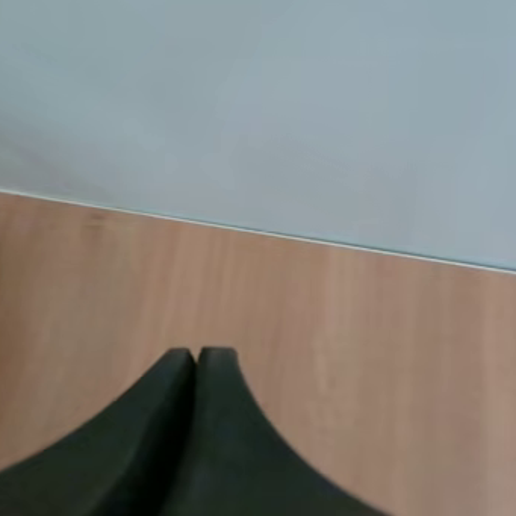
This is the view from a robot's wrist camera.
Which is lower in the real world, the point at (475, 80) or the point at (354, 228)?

point at (354, 228)

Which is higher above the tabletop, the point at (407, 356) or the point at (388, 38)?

point at (388, 38)

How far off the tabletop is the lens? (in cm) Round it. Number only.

29

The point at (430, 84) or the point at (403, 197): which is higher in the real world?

point at (430, 84)

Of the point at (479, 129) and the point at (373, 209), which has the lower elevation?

point at (373, 209)

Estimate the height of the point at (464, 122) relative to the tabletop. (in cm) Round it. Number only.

11

